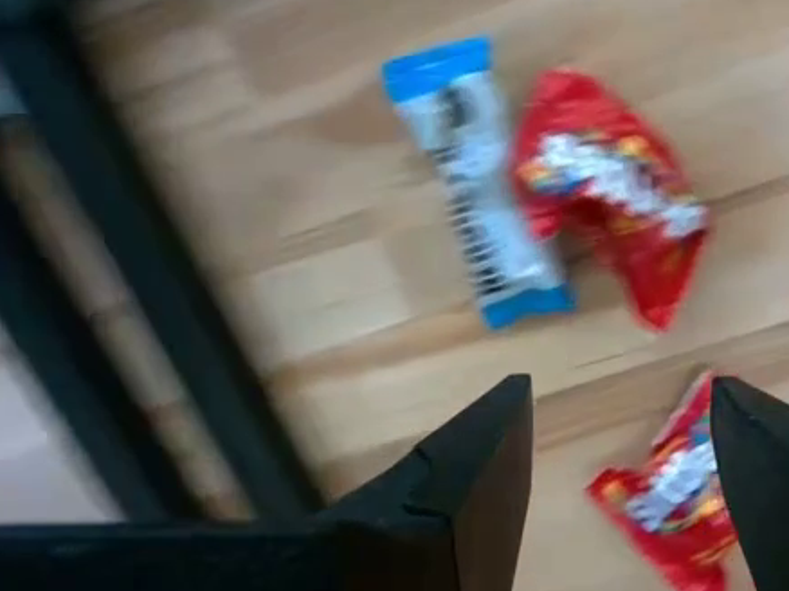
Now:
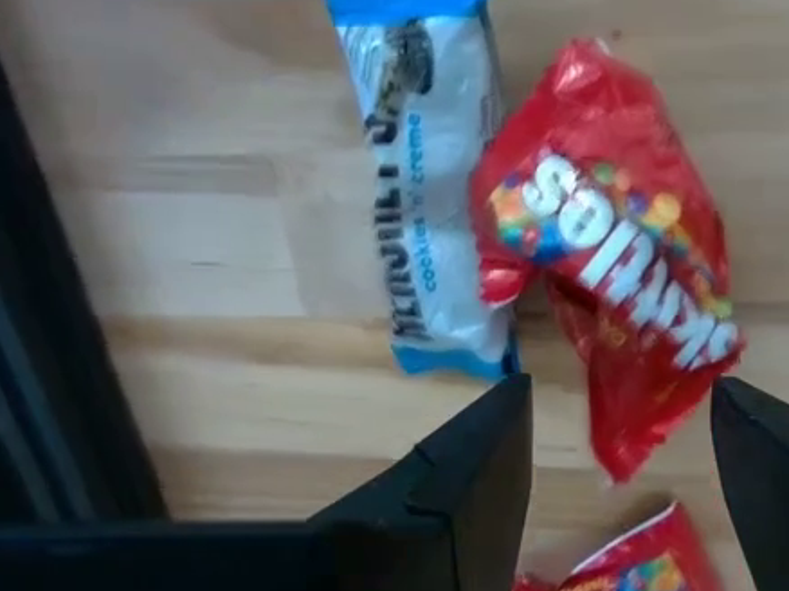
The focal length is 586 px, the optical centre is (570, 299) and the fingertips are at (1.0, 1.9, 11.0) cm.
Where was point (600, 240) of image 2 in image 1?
[597, 170]
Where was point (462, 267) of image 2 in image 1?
[516, 228]
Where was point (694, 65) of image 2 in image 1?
[625, 61]
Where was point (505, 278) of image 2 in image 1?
[547, 221]
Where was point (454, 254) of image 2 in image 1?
[509, 221]
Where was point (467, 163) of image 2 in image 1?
[502, 160]
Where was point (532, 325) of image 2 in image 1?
[570, 266]
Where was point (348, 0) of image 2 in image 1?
[402, 86]
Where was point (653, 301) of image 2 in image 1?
[642, 197]
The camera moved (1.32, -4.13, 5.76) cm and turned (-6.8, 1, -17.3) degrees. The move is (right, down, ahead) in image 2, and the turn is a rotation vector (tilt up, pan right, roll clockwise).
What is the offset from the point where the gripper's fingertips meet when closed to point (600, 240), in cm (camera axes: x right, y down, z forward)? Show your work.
Same point in image 1: (597, 170)
Lens distortion: small
Corrected for the turn = (597, 170) rotated by (6.8, -1, 17.3) degrees = (637, 109)
Shift in y = 109 - 240 = -131 px
Pixels from centre = 109 - 299 = -190 px
Depth = (focal length * move down - pixels from centre * move ahead) / shift = (586 * (-4.13) - (-190) * 5.76) / (-131) = (-2420.18 - (-1094.4)) / (-131) = -1325.78 / (-131) = 10.1 cm
Right of the camera = (x - centre x) * depth / focal length = (600 - 570) * 10.1 / 586 = 0.5 cm
Down from the camera = (y - centre y) * depth / focal length = (240 - 299) * 10.1 / 586 = -1.0 cm
From the fingertips = (right, down, depth) - fingertips = (0.5, -1.0, 10.1) - (1.0, 1.9, 11.0) = (-0.5, -2.9, -0.9) cm
Between the fingers? no
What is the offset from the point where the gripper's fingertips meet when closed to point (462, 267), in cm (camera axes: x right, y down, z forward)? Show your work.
Same point in image 1: (516, 228)
Lens distortion: small
Corrected for the turn = (516, 228) rotated by (6.8, -1, 17.3) degrees = (539, 142)
Shift in y = 142 - 267 = -125 px
Pixels from centre = 142 - 299 = -157 px
Depth = (focal length * move down - pixels from centre * move ahead) / shift = (586 * (-4.13) - (-157) * 5.76) / (-125) = (-2420.18 - (-904.32)) / (-125) = -1515.86 / (-125) = 12.1 cm
Right of the camera = (x - centre x) * depth / focal length = (462 - 570) * 12.1 / 586 = -2.2 cm
Down from the camera = (y - centre y) * depth / focal length = (267 - 299) * 12.1 / 586 = -0.7 cm
From the fingertips = (right, down, depth) - fingertips = (-2.2, -0.7, 12.1) - (1.0, 1.9, 11.0) = (-3.2, -2.6, 1.1) cm
Between the fingers? no
